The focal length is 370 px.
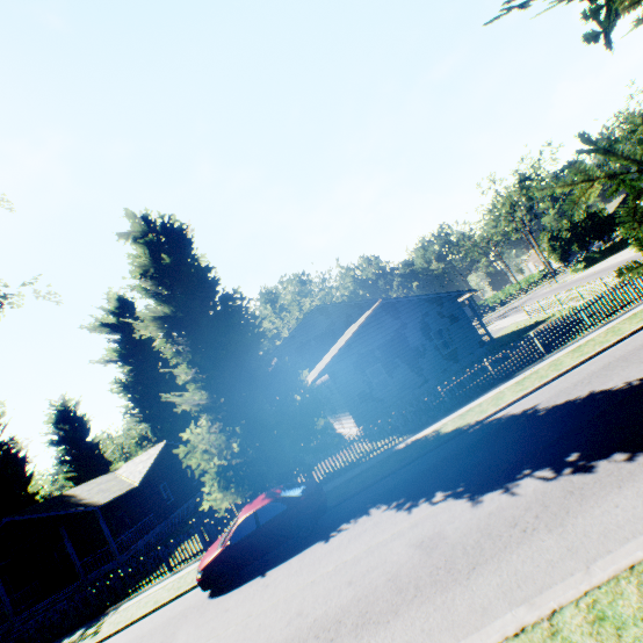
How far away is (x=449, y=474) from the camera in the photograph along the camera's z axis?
35.1 ft

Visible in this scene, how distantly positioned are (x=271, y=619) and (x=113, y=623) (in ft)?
33.9

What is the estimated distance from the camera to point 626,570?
4.69 meters

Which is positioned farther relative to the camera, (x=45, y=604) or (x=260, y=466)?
(x=45, y=604)

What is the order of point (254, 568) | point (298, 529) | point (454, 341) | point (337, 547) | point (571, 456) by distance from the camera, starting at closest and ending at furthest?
point (571, 456) < point (337, 547) < point (254, 568) < point (298, 529) < point (454, 341)

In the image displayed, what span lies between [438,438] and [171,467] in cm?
2740

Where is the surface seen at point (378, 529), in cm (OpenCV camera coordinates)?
(151, 553, 979)

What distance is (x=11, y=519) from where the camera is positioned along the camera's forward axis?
23.0 m

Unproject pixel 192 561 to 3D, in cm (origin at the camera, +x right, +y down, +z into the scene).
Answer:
(-589, 1090, 1679)

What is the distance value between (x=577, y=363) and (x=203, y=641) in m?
14.6

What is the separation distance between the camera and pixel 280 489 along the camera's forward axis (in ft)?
43.0

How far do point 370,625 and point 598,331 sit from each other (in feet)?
50.8

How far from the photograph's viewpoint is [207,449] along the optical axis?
16517 mm

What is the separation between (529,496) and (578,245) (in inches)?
2066

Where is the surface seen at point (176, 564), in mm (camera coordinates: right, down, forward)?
(-6668, 11207, 17027)

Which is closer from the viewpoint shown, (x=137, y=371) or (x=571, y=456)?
(x=571, y=456)

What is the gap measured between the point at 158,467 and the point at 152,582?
15580mm

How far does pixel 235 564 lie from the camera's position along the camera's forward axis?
12.0 meters

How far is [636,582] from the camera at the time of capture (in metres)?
4.47

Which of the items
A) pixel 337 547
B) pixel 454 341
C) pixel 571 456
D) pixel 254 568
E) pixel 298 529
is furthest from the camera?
pixel 454 341

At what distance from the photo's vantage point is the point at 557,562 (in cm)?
556

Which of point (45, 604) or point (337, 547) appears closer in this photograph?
point (337, 547)

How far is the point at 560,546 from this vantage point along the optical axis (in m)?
5.84
